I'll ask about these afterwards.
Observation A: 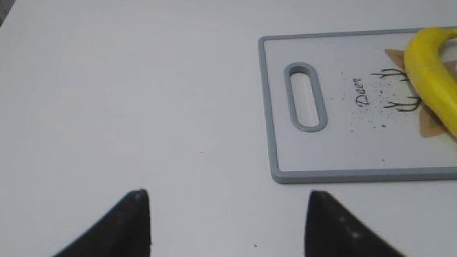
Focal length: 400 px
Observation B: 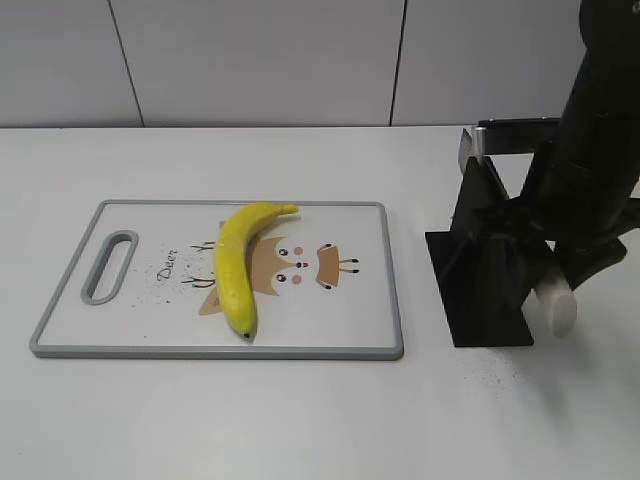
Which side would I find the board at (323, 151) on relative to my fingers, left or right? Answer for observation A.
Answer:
Right.
